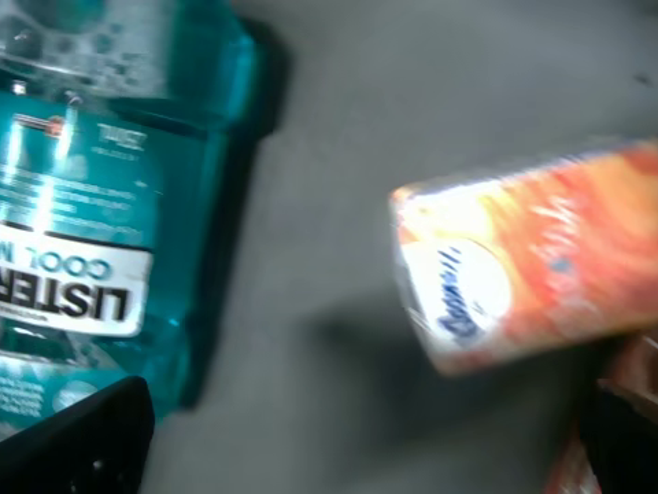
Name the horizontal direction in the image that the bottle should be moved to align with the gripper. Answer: Right.
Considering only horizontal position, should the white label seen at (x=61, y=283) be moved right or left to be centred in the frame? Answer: Right.
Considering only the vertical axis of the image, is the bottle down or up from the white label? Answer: Up.
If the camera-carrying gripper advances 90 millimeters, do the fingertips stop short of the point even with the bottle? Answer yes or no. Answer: No.
